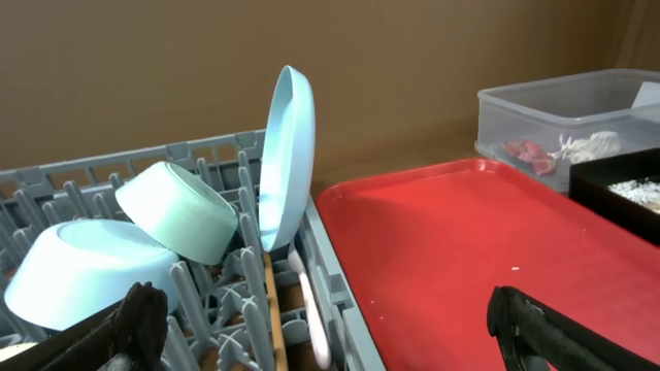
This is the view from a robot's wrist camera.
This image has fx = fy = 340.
Input: The black tray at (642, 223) within 24 in of the fingers' ends? (Y/N)
Output: Y
